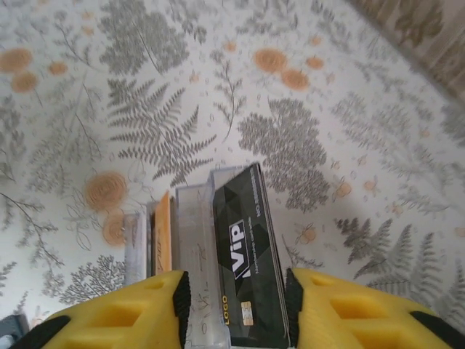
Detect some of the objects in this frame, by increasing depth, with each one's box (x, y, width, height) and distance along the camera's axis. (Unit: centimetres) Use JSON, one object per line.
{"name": "black card", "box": [213, 164, 76, 184], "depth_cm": 14.5}
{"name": "orange card", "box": [155, 191, 17, 84], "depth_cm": 18.5}

